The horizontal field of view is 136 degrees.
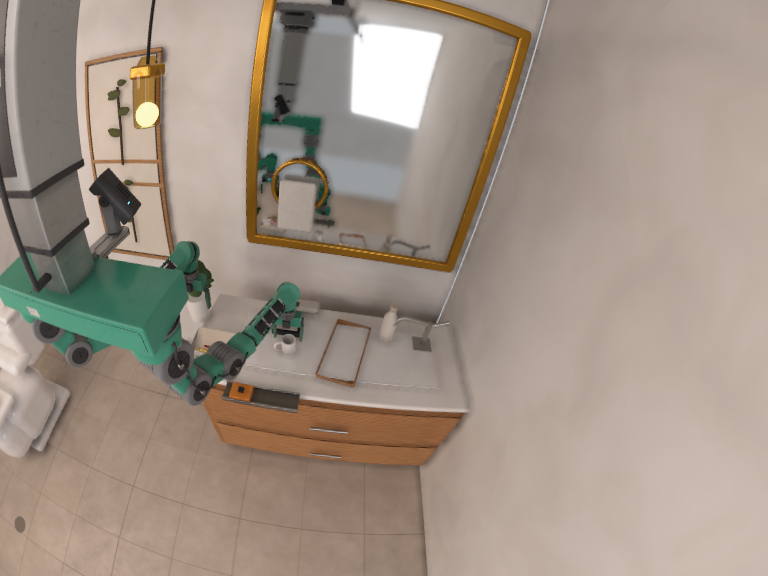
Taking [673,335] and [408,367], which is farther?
[408,367]

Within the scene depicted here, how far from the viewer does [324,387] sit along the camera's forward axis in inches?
51.97

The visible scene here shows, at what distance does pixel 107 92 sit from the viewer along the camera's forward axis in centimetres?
100.9

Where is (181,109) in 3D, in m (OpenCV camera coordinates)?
(-0.977, -0.861, 1.175)

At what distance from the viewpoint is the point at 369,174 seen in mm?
1434

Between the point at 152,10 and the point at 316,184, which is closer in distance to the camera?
the point at 152,10

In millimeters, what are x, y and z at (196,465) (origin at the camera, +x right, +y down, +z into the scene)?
(-1154, 1092, 1542)

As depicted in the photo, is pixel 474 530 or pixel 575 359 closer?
pixel 575 359

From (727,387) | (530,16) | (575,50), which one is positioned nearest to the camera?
(727,387)

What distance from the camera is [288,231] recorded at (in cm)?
160.6

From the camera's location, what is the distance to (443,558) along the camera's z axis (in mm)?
1206

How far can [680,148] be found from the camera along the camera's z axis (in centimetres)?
44.8

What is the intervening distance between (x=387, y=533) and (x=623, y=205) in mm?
1940

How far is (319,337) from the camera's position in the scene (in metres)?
1.53

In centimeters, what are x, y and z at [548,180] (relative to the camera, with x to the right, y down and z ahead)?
(58.5, -38.2, 100.2)

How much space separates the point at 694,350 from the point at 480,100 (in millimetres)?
1253

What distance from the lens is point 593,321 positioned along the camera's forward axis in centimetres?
72.8

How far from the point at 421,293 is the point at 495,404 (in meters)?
0.89

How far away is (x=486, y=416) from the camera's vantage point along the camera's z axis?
121.1cm

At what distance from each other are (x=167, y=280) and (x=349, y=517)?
1690mm

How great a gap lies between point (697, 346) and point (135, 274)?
3.771 ft

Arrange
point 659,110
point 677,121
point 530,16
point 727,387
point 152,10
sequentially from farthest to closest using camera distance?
point 530,16
point 152,10
point 659,110
point 677,121
point 727,387

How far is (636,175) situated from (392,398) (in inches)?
48.06
